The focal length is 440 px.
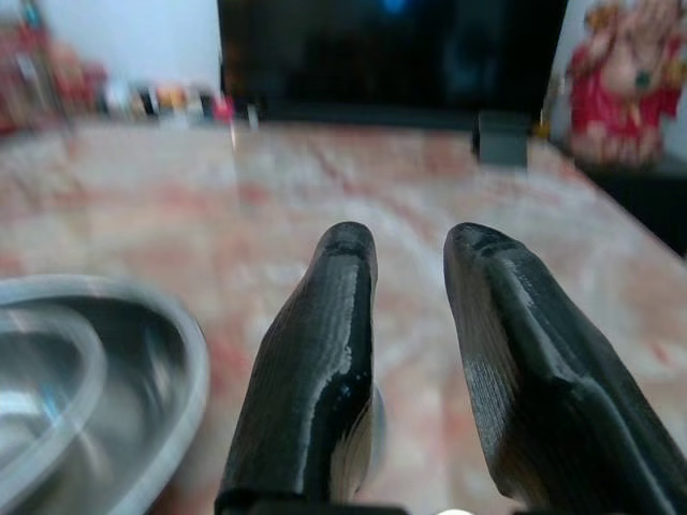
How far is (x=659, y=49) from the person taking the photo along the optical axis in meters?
0.930

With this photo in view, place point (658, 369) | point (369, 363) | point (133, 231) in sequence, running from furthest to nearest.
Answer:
point (133, 231)
point (658, 369)
point (369, 363)

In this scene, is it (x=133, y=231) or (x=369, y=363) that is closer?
(x=369, y=363)

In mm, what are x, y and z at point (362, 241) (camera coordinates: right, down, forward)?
(4, -2, 89)

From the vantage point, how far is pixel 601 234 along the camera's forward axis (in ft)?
1.442

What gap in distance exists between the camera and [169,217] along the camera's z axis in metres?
0.441

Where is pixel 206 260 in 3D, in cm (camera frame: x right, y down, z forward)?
(-11.3, 0.7, 36.2)

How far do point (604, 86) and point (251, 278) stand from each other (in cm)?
101.0

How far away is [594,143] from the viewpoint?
1015 millimetres

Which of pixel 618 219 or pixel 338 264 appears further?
pixel 618 219

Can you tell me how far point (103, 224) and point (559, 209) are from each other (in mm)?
490

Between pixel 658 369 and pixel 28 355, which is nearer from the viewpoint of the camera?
pixel 28 355

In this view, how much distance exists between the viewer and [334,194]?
0.513 metres

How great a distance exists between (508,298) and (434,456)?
0.167m

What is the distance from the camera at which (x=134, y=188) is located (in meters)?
0.513

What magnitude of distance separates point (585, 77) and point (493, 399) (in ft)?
3.848

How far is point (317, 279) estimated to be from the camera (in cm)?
7.2

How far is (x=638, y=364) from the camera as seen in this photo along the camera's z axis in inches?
10.49

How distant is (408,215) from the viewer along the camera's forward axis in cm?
46.6

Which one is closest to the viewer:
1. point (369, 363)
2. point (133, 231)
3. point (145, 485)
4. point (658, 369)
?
point (369, 363)

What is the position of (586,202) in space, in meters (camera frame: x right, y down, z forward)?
(0.296, -0.059, 0.518)

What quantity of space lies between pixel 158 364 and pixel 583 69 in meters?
1.155

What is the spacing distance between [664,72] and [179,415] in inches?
46.71
